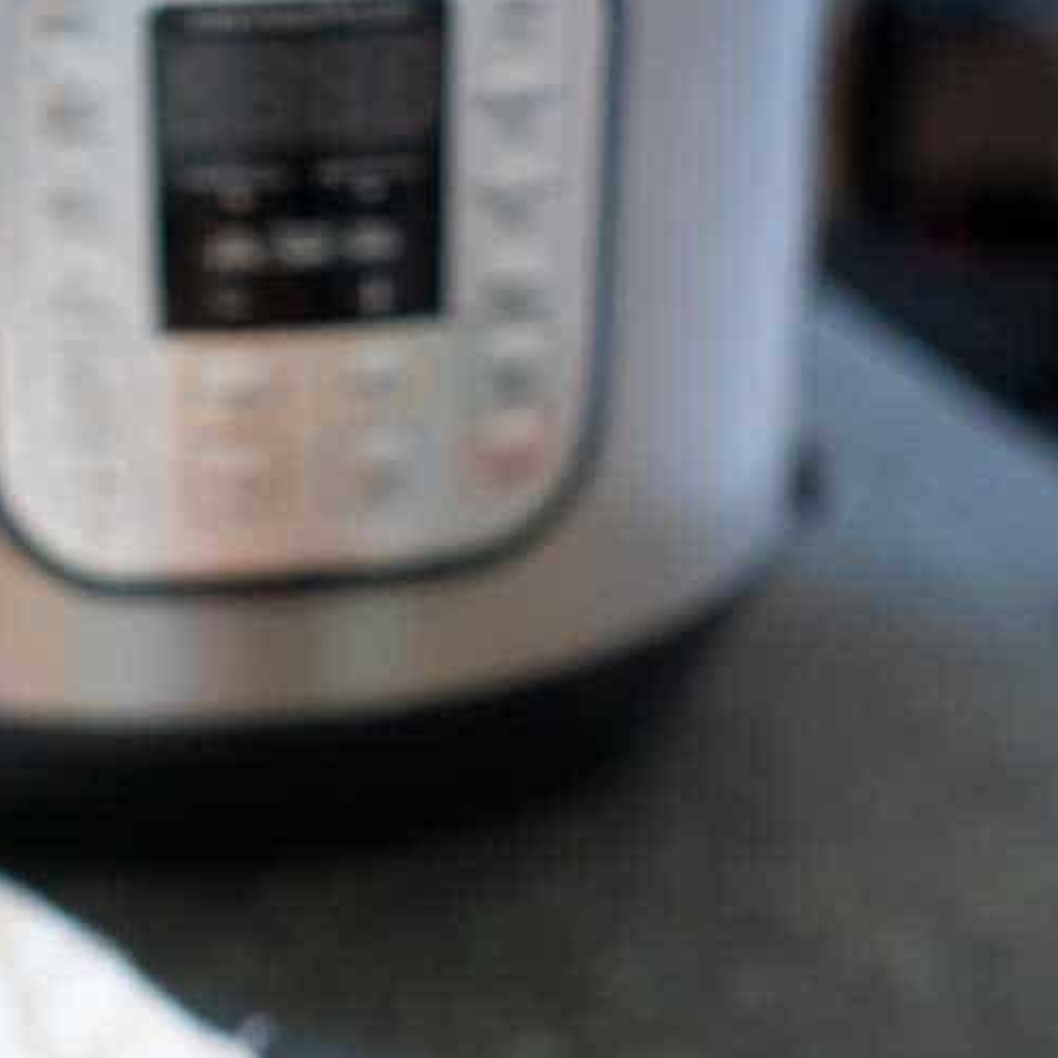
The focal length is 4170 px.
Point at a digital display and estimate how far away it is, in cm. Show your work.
Location: (298, 161)
Edge pixels: (273, 324), (324, 5)
Apparent size = √((324 − 273)² + (324 − 5)²) = 323 px
True size ≈ 7.2 cm
Depth = focal length × true size / apparent size = 4170 × 7.2 / 323 = 93.0 cm
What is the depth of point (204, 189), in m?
0.927
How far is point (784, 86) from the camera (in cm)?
99.7
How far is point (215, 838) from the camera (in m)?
1.063
